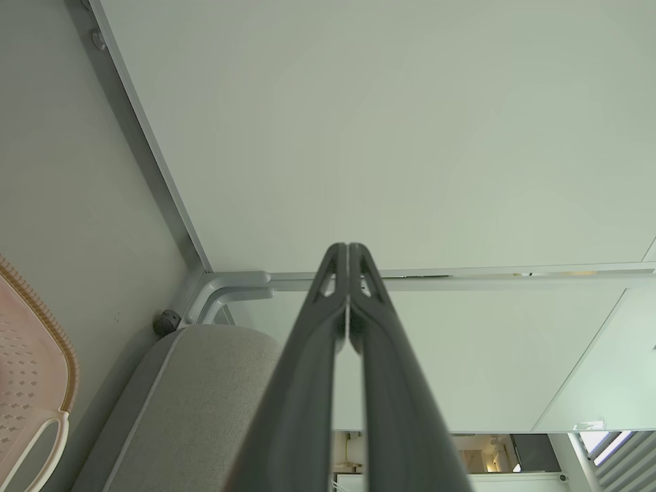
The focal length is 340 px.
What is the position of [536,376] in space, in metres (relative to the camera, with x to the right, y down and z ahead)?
(0.751, 0.469, 1.184)

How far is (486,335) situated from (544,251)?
1.170 ft

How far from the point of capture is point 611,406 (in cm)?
129.6

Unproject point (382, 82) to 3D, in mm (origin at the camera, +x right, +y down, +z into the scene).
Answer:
(99, -296, 594)

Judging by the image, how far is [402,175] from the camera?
715 mm

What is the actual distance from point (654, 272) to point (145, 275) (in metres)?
1.297

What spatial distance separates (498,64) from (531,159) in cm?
21.5

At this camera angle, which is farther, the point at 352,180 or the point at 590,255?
the point at 590,255

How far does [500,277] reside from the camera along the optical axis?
89.5cm

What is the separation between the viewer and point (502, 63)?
55.5cm

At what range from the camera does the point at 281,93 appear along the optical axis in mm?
619

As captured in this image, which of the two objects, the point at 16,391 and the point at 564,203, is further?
the point at 564,203

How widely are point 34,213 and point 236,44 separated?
42.4cm

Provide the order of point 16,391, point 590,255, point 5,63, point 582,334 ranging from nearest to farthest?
point 16,391 < point 5,63 < point 590,255 < point 582,334

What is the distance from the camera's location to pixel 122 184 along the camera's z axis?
0.705 meters

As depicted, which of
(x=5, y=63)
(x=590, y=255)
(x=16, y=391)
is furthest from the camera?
(x=590, y=255)

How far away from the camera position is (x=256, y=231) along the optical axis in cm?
84.1

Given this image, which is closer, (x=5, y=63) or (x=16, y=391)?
(x=16, y=391)

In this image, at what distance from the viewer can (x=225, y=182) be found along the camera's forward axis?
0.752 m

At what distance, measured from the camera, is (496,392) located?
126.9cm

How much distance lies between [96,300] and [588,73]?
98.3 cm

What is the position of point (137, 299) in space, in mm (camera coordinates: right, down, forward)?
(-419, 118, 750)

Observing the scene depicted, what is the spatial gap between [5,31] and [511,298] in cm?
119.3
